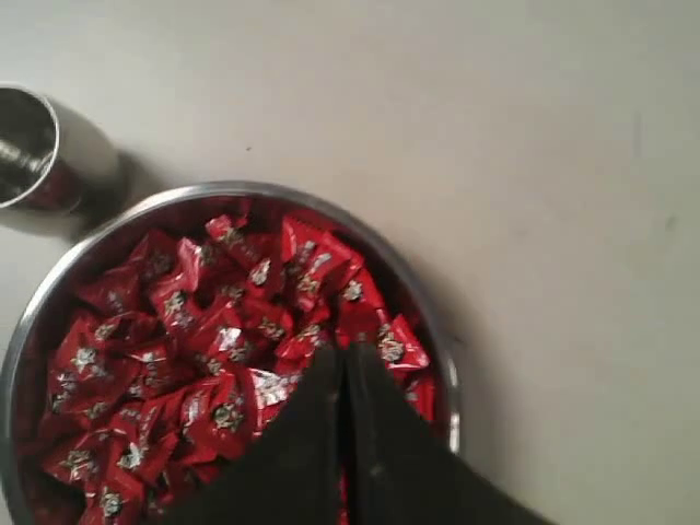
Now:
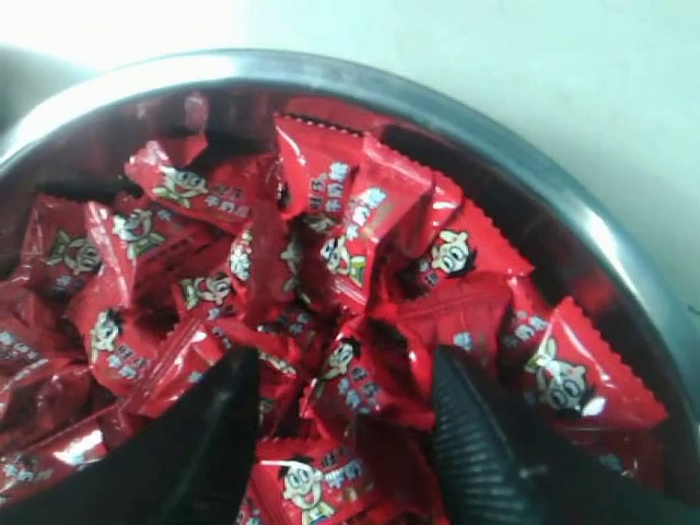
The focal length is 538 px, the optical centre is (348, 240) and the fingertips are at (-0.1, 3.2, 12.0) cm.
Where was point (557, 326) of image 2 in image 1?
[394, 327]
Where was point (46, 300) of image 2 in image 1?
[139, 282]
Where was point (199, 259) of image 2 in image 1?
[227, 277]
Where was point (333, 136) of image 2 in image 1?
[310, 229]
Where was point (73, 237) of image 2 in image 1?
[160, 254]
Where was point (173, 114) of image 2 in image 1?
[233, 205]
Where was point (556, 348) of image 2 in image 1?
[393, 336]
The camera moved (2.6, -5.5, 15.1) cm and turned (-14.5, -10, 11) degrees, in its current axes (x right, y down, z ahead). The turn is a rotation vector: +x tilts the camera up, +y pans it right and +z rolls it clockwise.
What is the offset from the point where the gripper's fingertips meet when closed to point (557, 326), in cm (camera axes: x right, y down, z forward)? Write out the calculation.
Same point in image 1: (394, 327)
Lens distortion: small
Without the rotation = (394, 327) rotated by (14.5, 10, -11) degrees = (493, 171)
Disparity in y = 171 - 326 = -155 px
Pixels from centre = 171 - 240 = -69 px
Depth = (focal length * move down - pixels from centre * move ahead) / disparity = (538 * (-5.5) - (-69) * 15.1) / (-155) = (-2959 - (-1041.9)) / (-155) = -1917.1 / (-155) = 12.4 cm
Right of the camera = (x - centre x) * depth / focal length = (557 - 348) * 12.4 / 538 = 4.8 cm
Down from the camera = (y - centre y) * depth / focal length = (326 - 240) * 12.4 / 538 = 2.0 cm
From the fingertips = (right, down, depth) - fingertips = (4.8, 2.0, 12.4) - (-0.1, 3.2, 12.0) = (4.9, -1.2, 0.4) cm
Is that point where the fingertips would close? maybe
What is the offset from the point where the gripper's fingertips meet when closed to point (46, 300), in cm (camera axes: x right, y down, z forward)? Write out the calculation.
Same point in image 1: (139, 282)
Lens distortion: small
Without the rotation = (139, 282) rotated by (14.5, 10, -11) degrees = (239, 176)
Disparity in x = 239 - 46 = 193 px
Pixels from centre = 239 - 348 = -109 px
Depth = (focal length * move right - pixels from centre * move ahead) / disparity = (538 * 2.6 - (-109) * 15.1) / 193 = (1398.8 - (-1645.9)) / 193 = 3044.7 / 193 = 15.8 cm
Right of the camera = (x - centre x) * depth / focal length = (46 - 348) * 15.8 / 538 = -8.9 cm
Down from the camera = (y - centre y) * depth / focal length = (300 - 240) * 15.8 / 538 = 1.8 cm
From the fingertips = (right, down, depth) - fingertips = (-8.9, 1.8, 15.8) - (-0.1, 3.2, 12.0) = (-8.8, -1.4, 3.8) cm
Is that point where the fingertips would close? no
